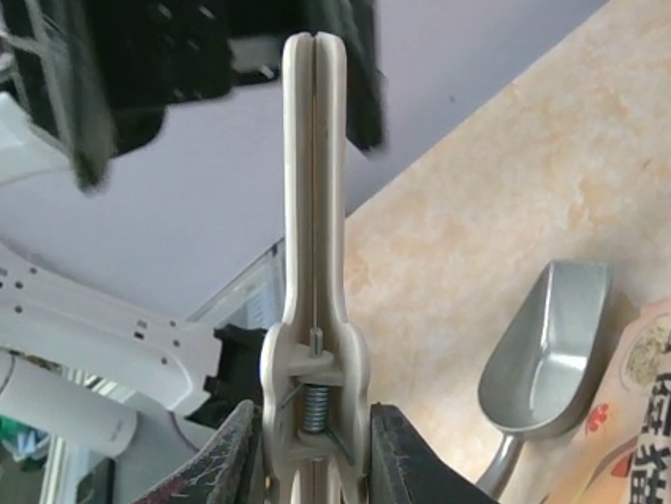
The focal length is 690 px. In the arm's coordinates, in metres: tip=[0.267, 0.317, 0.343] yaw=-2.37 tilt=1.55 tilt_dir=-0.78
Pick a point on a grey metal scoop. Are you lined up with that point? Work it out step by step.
Grey metal scoop: at (546, 363)
Where the gripper would land if lowered vertically: (325, 416)
Offset right in the image ≈ -0.066 m (measured in the arm's xy plane; from this camera angle, the point appears right of the landing spot)
Offset up in the image ≈ 0.218 m
Image right, in the arm's axes = (cos(yaw), sin(yaw)) = (cos(-2.37), sin(-2.37)) = (-0.717, -0.697)
Image up, in the arm's axes = (-sin(yaw), cos(yaw)) = (0.697, -0.717)
Move = offset right × image right + offset up × image up = -0.066 × (-0.717, -0.697) + 0.218 × (0.697, -0.717) = (0.199, -0.110) m
New position = tip + move = (0.267, 0.317) + (0.199, -0.110) = (0.466, 0.207) m
Distance to move = √(0.199² + (-0.110)²) = 0.227 m
Lined up (within 0.02 m)? 0.227 ≥ 0.02, so no
